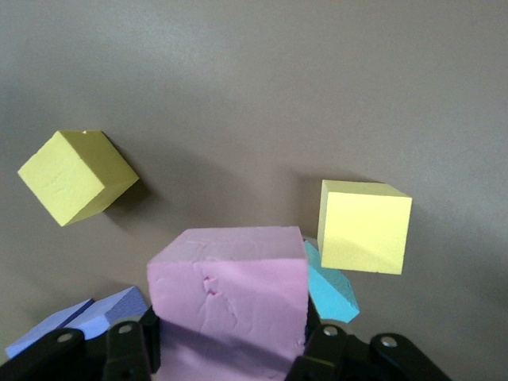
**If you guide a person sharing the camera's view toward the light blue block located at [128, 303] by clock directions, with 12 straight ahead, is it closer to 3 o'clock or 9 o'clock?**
9 o'clock.

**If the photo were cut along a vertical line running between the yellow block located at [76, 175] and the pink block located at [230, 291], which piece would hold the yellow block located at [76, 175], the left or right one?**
Left.

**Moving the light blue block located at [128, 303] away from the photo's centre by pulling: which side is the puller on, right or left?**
Left.

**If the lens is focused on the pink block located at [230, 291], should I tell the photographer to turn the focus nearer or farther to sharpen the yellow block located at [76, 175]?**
Farther.

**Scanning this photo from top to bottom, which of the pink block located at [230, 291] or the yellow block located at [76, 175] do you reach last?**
The pink block.

